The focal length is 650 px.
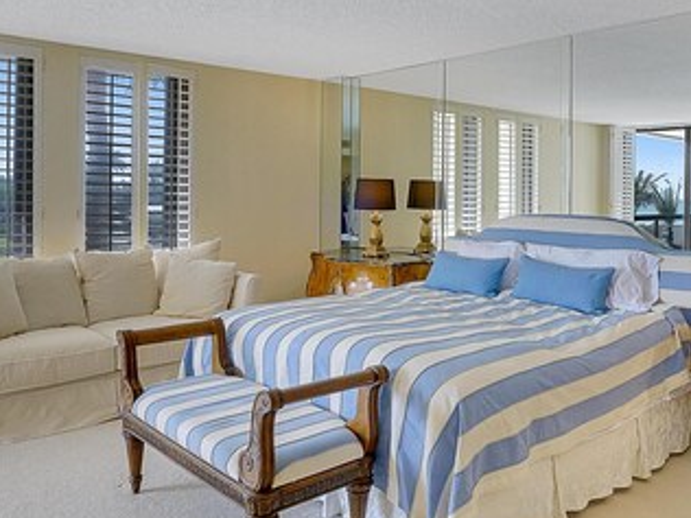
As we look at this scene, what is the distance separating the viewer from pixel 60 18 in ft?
13.3

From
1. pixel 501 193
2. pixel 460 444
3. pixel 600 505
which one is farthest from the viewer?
pixel 501 193

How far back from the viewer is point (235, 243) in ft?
18.9

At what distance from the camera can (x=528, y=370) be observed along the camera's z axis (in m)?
2.50

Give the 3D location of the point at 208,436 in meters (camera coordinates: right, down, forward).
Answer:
(-0.48, 0.63, 2.48)

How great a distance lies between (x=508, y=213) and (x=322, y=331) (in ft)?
7.41

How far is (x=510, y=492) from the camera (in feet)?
7.94

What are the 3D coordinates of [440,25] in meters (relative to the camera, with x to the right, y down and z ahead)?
(0.62, -1.50, 3.98)

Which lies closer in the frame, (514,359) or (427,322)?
(514,359)

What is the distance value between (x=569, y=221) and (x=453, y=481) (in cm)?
242

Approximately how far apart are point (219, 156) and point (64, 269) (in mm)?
1624

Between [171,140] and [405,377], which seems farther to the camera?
[171,140]

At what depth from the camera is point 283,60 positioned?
5.19 metres

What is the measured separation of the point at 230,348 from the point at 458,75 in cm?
289

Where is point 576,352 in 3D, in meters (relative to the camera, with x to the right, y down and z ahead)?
(1.00, 0.40, 2.72)

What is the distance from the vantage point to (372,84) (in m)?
5.73

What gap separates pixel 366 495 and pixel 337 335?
65 centimetres

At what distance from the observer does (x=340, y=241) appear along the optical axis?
6160mm

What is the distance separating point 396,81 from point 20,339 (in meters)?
3.40

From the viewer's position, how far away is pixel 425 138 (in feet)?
17.4

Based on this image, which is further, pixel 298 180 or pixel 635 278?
pixel 298 180

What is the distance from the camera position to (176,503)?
300 centimetres

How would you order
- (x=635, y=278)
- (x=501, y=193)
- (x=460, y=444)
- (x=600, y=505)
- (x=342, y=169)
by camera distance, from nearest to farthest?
(x=460, y=444) < (x=600, y=505) < (x=635, y=278) < (x=501, y=193) < (x=342, y=169)
